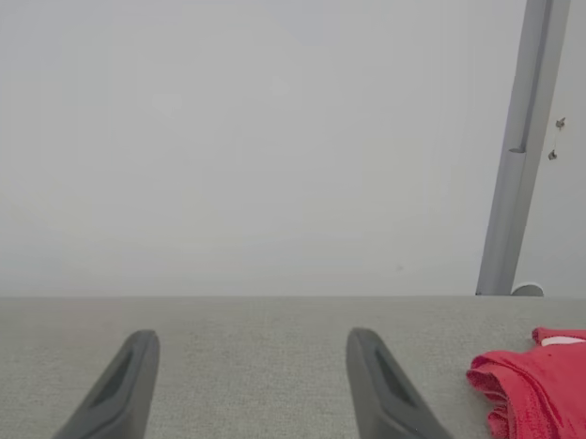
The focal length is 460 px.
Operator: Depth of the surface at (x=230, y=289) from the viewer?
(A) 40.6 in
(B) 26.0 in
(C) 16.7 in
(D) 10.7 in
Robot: (B)
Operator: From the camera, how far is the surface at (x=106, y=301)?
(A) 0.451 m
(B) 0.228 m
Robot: (A)
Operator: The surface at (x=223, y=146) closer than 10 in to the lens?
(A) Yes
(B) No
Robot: (B)
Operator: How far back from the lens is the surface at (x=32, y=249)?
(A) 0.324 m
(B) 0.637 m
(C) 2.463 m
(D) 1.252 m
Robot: (B)
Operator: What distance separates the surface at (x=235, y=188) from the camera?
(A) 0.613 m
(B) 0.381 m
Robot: (A)
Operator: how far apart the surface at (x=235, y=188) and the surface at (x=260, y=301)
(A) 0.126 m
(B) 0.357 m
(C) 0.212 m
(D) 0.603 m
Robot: (C)
